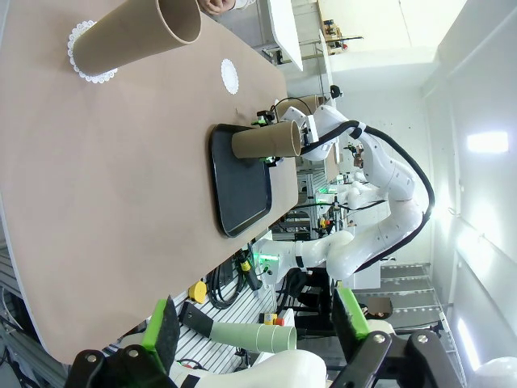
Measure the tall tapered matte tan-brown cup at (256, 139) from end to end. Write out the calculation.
Real size ≈ 16.7 cm
Edges: (231, 141), (299, 138)
Size in pixels = √((299 - 231)² + (141 - 138)²) = 68 px
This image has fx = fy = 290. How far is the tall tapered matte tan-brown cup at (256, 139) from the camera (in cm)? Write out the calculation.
Depth = focal length × real size / size in pixels = 290 × 16.7 / 68 = 71.2 cm
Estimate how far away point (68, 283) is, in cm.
28.9
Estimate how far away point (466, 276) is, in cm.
349.6
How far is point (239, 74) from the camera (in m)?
0.79
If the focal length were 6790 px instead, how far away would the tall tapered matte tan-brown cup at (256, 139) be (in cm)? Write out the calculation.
Depth = focal length × real size / size in pixels = 6790 × 16.7 / 68 = 1667.5 cm
